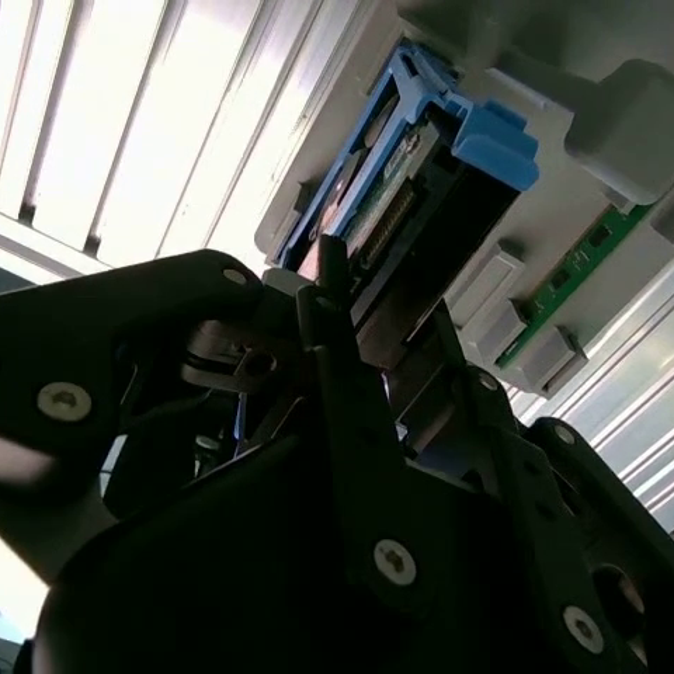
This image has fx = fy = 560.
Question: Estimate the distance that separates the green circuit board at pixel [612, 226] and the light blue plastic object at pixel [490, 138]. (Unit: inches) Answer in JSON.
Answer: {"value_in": 8.0}

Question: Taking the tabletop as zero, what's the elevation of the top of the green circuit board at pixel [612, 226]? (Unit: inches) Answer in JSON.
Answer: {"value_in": 1.2}

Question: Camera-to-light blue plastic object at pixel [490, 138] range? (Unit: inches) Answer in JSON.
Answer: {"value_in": 4.4}

